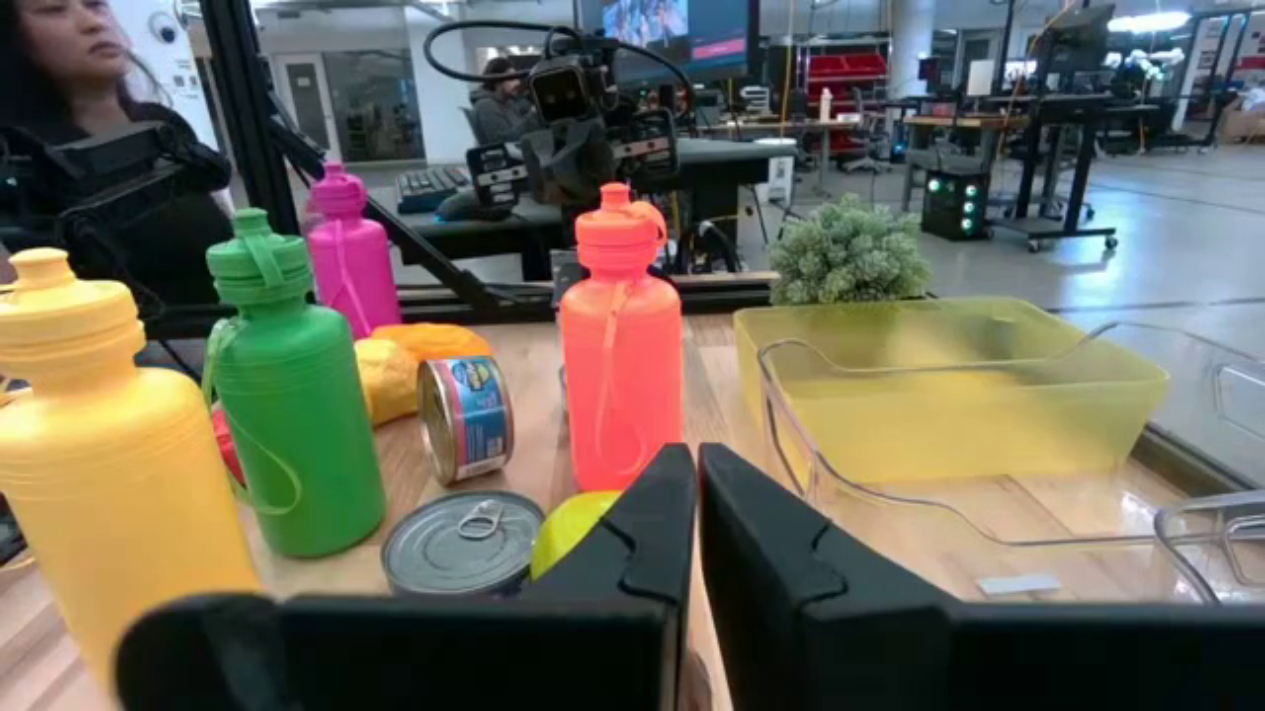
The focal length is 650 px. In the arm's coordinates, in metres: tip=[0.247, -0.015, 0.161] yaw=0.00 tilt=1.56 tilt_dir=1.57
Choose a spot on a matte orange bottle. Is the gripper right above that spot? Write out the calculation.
Matte orange bottle: at (111, 465)
Going straight down, the gripper lands: below the image
Error right in the image ≈ -0.216 m
Error up in the image ≈ 0.123 m
Image right, in the arm's axes = (cos(yaw), sin(yaw)) = (cos(0.00), sin(0.00)) = (1.000, 0.000)
Image up, in the arm's axes = (-sin(yaw), cos(yaw)) = (0.000, 1.000)
Move = error right × image right + error up × image up = -0.216 × (1.000, 0.000) + 0.123 × (0.000, 1.000) = (-0.216, 0.123) m
Target = tip + move = (0.247, -0.015) + (-0.216, 0.123) = (0.031, 0.108) m
Length of the move = √((-0.216)² + 0.123²) = 0.249 m
Lined up (within 0.02 m)? 0.249 ≥ 0.02, so no
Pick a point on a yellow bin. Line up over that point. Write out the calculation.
Yellow bin: at (941, 388)
Going straight down, the gripper lands: below the image
Error right in the image ≈ 0.178 m
Error up in the image ≈ 0.269 m
Image right, in the arm's axes = (cos(yaw), sin(yaw)) = (cos(0.00), sin(0.00)) = (1.000, 0.000)
Image up, in the arm's axes = (-sin(yaw), cos(yaw)) = (0.000, 1.000)
Move = error right × image right + error up × image up = 0.178 × (1.000, 0.000) + 0.269 × (0.000, 1.000) = (0.178, 0.269) m
Target = tip + move = (0.247, -0.015) + (0.178, 0.269) = (0.425, 0.254) m
Length of the move = √(0.178² + 0.269²) = 0.323 m
Lined up before moving (within 0.02 m)? 0.323 ≥ 0.02, so no
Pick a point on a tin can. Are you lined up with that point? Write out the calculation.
Tin can: at (463, 394)
Going straight down, the gripper lands: below the image
Error right in the image ≈ -0.121 m
Error up in the image ≈ 0.280 m
Image right, in the arm's axes = (cos(yaw), sin(yaw)) = (cos(0.00), sin(0.00)) = (1.000, 0.000)
Image up, in the arm's axes = (-sin(yaw), cos(yaw)) = (0.000, 1.000)
Move = error right × image right + error up × image up = -0.121 × (1.000, 0.000) + 0.280 × (0.000, 1.000) = (-0.121, 0.280) m
Target = tip + move = (0.247, -0.015) + (-0.121, 0.280) = (0.126, 0.265) m
Length of the move = √((-0.121)² + 0.280²) = 0.305 m
Lined up (within 0.02 m)? 0.305 ≥ 0.02, so no
